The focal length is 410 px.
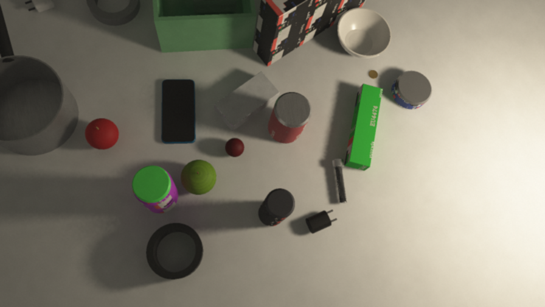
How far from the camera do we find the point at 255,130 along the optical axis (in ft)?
2.904

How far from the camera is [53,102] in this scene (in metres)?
0.841

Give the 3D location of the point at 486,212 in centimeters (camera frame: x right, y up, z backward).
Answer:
(46.9, -12.9, -90.1)

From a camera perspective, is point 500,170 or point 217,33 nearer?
point 217,33

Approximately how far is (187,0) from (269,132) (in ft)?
1.212

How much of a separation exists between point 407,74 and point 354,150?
0.758ft

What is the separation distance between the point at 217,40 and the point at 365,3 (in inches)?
15.32

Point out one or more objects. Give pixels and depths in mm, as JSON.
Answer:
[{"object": "bowl", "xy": [364, 33], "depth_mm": 984}, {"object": "can", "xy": [289, 117], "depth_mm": 785}, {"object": "plug", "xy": [41, 5], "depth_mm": 880}, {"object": "phone", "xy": [178, 111], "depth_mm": 866}]

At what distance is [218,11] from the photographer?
92.4cm

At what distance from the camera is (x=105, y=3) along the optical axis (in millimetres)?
923

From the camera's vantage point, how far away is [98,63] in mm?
882

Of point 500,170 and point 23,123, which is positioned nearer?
point 23,123

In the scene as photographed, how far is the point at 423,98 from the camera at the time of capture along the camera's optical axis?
3.019 ft

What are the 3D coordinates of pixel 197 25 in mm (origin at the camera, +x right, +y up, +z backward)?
(-151, 257, -826)

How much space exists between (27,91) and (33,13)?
186 mm

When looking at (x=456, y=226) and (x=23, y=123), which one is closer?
(x=23, y=123)

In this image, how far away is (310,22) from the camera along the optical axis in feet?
2.862

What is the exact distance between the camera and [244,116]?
0.857 m
